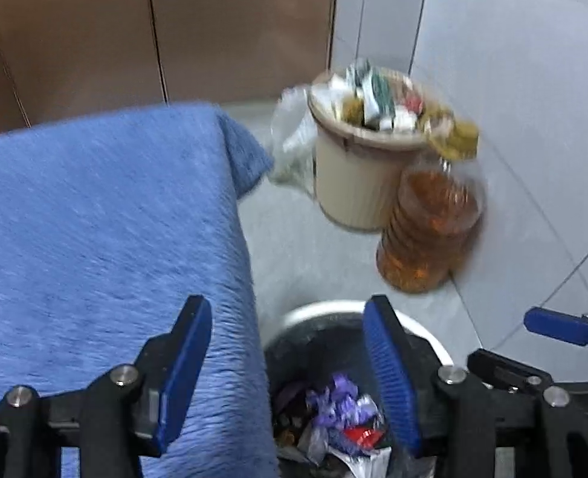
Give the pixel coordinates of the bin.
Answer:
[432,344]

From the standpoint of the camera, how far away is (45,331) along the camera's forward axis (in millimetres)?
162

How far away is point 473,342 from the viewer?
2.161 ft

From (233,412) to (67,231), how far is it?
0.498 ft

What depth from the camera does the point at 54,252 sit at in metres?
0.194

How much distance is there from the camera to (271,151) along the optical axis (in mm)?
844

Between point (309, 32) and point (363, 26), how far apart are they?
0.208m

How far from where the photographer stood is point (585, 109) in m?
0.341

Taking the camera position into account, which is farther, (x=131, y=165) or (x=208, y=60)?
(x=208, y=60)

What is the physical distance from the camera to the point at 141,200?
22.3cm

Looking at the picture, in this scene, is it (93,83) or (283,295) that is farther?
(93,83)

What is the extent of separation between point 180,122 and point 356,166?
440mm

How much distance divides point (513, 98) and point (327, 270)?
48.4 cm

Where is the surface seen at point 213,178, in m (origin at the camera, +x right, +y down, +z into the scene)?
(-0.053, -0.040, 0.239)

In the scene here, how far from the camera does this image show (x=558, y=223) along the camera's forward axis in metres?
0.433

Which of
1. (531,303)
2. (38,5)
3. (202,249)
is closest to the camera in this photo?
(202,249)

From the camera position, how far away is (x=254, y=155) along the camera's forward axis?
13.90 inches

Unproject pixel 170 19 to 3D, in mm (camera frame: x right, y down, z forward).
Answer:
(-297, -520, 737)
